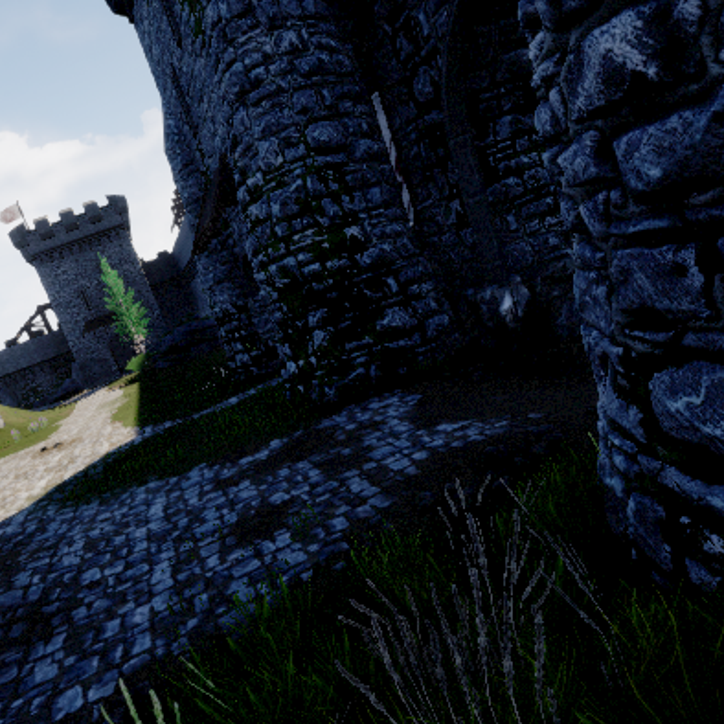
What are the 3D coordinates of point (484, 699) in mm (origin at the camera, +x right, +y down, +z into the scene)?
(666, 1885, 3241)

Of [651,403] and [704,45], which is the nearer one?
[704,45]

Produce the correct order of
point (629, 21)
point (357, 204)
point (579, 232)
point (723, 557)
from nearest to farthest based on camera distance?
point (629, 21), point (723, 557), point (579, 232), point (357, 204)

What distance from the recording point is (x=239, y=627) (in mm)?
4900

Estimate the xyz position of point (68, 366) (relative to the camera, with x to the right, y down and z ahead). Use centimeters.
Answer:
(-3220, 52, 6070)

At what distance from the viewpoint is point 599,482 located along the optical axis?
5.27 m

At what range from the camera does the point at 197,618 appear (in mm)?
5532

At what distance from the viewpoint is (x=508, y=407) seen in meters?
9.53

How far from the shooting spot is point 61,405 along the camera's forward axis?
142 feet

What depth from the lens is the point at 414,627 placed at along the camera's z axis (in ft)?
14.4

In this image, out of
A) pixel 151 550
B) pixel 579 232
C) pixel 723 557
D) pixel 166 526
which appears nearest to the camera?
pixel 723 557

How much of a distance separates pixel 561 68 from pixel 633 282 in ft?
4.52

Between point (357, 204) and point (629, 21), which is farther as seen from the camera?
point (357, 204)

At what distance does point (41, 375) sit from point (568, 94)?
2617 inches

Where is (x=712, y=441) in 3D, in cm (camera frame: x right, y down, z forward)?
(194, 47, 360)

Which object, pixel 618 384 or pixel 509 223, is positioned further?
pixel 509 223

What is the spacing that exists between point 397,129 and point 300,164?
3059mm

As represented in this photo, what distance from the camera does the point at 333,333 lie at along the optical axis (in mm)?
13006

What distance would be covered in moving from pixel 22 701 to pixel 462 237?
11.8 m

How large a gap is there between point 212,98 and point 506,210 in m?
8.06

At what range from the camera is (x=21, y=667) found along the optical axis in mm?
5500

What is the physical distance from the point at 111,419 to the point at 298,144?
13.3m

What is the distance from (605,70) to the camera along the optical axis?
3563 mm
